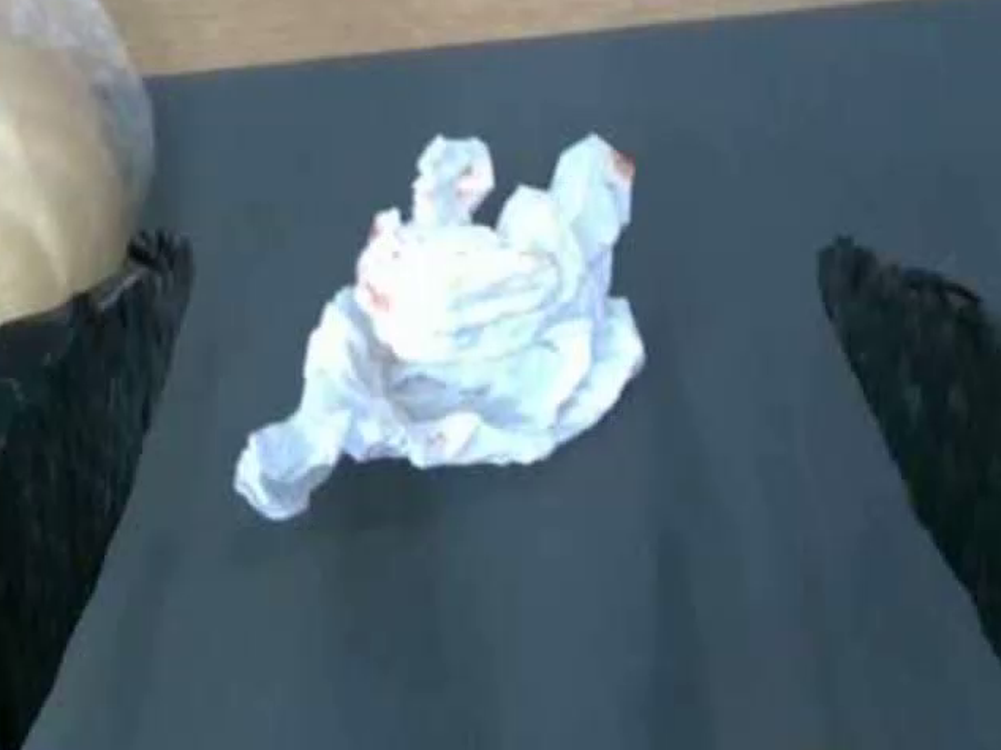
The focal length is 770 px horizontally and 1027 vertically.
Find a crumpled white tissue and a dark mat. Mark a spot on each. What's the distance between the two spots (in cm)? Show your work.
Crumpled white tissue: pixel (468, 328), depth ≈ 15.4 cm
Dark mat: pixel (715, 581), depth ≈ 15.1 cm
Difference in the image plane ≈ 6.1 cm
Depth difference = 15.4 - 15.1 = 0.3 cm
Total distance = √(difference in the image plane² + depth difference²) = √(6.1² + 0.3²) = 6.1 cm
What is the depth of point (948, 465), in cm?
9.7
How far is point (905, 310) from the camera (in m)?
0.10
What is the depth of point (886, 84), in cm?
20.4
